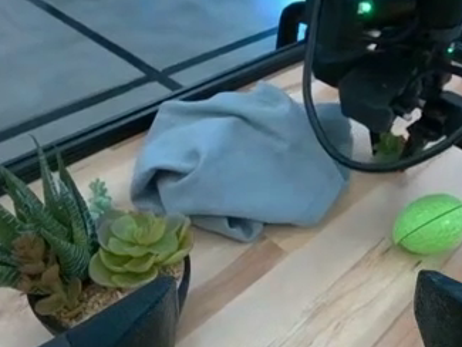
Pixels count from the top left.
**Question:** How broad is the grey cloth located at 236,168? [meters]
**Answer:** It's about 0.201 meters across.

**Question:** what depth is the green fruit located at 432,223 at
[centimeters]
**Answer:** The depth is 37.9 centimeters.

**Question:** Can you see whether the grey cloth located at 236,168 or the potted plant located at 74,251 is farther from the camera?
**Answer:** That would be the grey cloth.

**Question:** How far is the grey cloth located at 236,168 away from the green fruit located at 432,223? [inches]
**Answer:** 6.7 inches or so.

